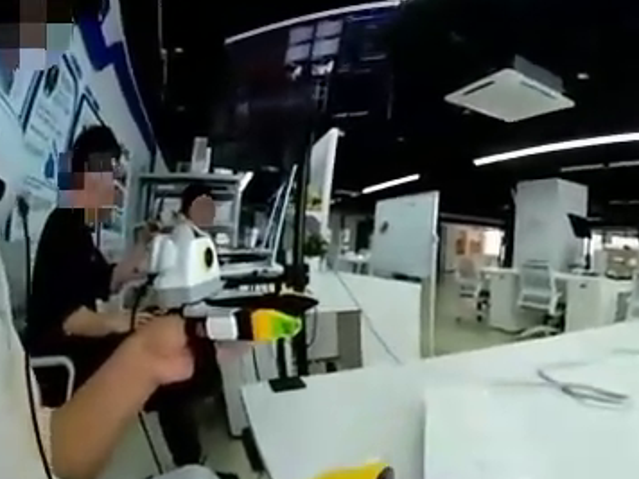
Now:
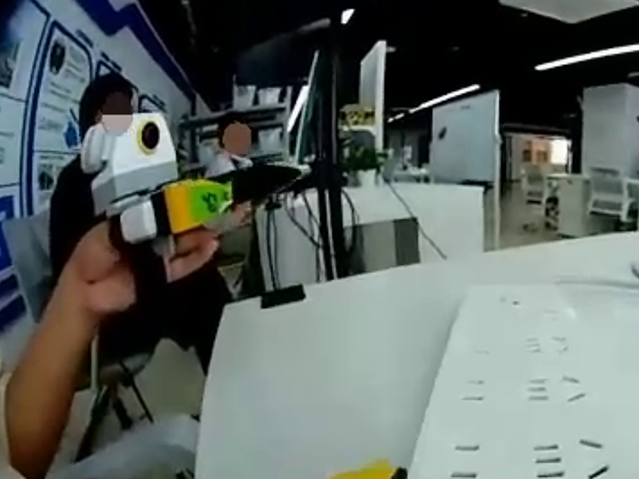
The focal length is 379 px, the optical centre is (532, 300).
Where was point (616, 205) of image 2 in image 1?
[545, 299]
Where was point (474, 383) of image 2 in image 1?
[443, 438]
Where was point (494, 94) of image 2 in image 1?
[435, 192]
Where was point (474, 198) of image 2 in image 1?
[413, 294]
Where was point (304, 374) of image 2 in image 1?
[329, 438]
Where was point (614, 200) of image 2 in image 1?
[543, 294]
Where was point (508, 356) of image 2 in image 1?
[457, 427]
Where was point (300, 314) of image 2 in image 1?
[304, 400]
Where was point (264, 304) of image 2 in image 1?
[274, 388]
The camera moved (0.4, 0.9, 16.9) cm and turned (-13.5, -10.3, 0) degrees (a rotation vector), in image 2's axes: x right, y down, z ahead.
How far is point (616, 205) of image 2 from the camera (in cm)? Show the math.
Same point in image 1: (545, 299)
Lens distortion: small
Without the rotation = (545, 299) rotated by (13.5, 10.3, 0) degrees = (616, 207)
Parallax in y = 207 − 205 = 2 px, too small to triangulate
Depth by eye ≈ 373.3 cm
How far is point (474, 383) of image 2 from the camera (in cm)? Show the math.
Same point in image 1: (443, 438)
Lens distortion: too large to triangulate
Depth by eye ≈ 13.9 cm
